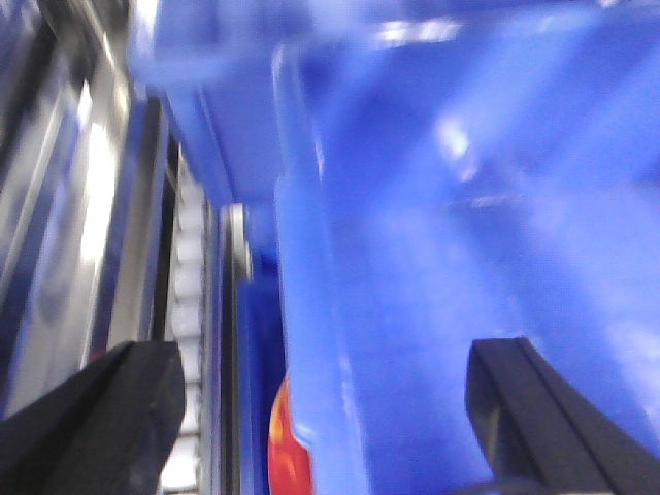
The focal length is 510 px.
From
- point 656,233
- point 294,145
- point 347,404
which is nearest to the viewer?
point 347,404

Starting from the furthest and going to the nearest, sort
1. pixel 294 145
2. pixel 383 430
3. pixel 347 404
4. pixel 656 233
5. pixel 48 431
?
pixel 656 233, pixel 383 430, pixel 294 145, pixel 347 404, pixel 48 431

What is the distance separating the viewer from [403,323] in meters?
0.372

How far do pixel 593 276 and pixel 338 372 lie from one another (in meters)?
0.306

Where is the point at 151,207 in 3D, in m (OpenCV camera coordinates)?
(-0.158, -0.016, 0.491)

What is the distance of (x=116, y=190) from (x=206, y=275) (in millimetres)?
120

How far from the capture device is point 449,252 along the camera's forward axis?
41.1cm

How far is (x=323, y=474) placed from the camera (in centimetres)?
14.7

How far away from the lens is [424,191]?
1.362ft

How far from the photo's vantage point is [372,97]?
0.329 meters

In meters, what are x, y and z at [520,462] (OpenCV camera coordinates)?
(0.033, 0.039, 0.084)

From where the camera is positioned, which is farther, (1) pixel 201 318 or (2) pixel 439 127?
(1) pixel 201 318

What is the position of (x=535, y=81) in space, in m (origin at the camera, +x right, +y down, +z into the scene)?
(0.145, -0.094, 0.339)

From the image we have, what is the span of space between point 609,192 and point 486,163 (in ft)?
0.430

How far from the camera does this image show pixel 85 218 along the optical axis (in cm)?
47.3

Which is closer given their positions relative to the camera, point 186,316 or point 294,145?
point 294,145

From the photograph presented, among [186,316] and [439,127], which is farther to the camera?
[186,316]

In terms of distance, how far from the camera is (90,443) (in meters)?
0.083

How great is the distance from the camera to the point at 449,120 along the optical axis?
14.02 inches

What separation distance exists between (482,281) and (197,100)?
24.9 cm

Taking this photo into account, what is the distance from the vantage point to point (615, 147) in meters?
0.406

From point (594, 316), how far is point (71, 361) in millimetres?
392

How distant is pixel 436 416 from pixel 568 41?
25.0 cm
